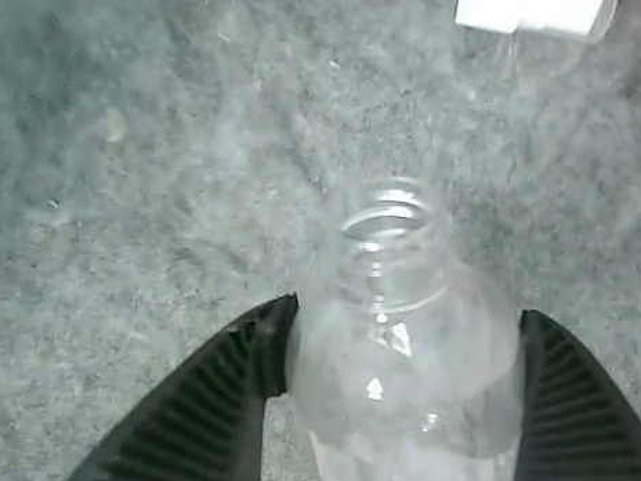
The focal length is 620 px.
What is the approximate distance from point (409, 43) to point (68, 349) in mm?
147

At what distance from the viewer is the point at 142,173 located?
0.200m

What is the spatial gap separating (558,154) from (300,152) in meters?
0.085

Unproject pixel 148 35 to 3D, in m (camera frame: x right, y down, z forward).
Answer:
(-0.051, -0.062, 0.191)

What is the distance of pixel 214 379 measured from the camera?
0.107 metres

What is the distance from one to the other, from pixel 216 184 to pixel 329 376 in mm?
99

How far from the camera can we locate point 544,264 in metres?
0.205

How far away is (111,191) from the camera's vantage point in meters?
0.201

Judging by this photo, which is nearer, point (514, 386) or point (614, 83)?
point (514, 386)

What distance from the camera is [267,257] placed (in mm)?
205

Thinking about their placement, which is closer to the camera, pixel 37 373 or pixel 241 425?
pixel 241 425

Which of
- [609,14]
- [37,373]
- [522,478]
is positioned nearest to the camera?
[522,478]

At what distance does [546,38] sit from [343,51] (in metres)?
0.065

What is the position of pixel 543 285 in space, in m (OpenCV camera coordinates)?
(0.076, 0.015, 0.207)

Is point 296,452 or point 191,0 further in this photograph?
point 296,452

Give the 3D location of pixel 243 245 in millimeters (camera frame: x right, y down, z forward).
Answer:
(-25, 2, 204)

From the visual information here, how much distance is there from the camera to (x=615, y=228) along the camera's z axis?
20.4 centimetres

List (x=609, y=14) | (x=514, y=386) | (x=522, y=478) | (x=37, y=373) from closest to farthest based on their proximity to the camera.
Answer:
(x=522, y=478)
(x=514, y=386)
(x=609, y=14)
(x=37, y=373)

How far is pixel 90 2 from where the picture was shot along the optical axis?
0.190 metres

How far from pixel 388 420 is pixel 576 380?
0.034 m

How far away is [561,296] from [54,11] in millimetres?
183

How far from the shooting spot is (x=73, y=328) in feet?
0.689

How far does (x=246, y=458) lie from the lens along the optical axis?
0.315 feet
